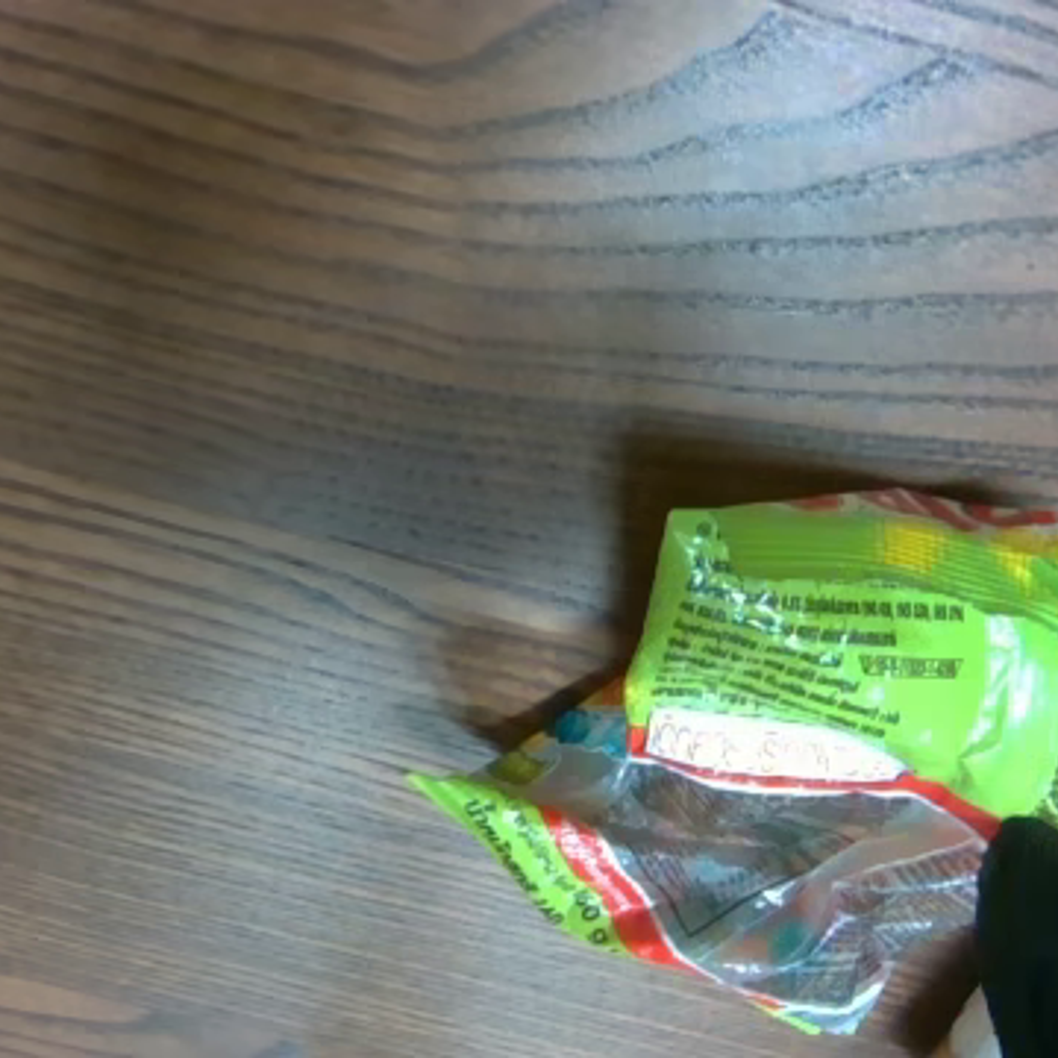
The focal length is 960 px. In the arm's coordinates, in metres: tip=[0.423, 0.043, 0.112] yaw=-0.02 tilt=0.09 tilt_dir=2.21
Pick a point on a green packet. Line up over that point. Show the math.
Green packet: at (903, 686)
Where the gripper would land: (491, 478)
Offset right in the image ~ 0.071 m
Offset up in the image ~ -0.017 m
Image right, in the arm's axes = (cos(yaw), sin(yaw)) = (cos(-0.02), sin(-0.02)) = (1.000, -0.020)
Image up, in the arm's axes = (-sin(yaw), cos(yaw)) = (0.020, 1.000)
Move = offset right * image right + offset up * image up = 0.071 * (1.000, -0.020) + (-0.017) * (0.020, 1.000) = (0.071, -0.018) m
New position = tip + move = (0.423, 0.043) + (0.071, -0.018) = (0.494, 0.025) m
Length of the move = sqrt(0.071**2 + (-0.018)**2) = 0.073 m
Already lined up (within 0.02 m)? 0.073 >= 0.02, so no
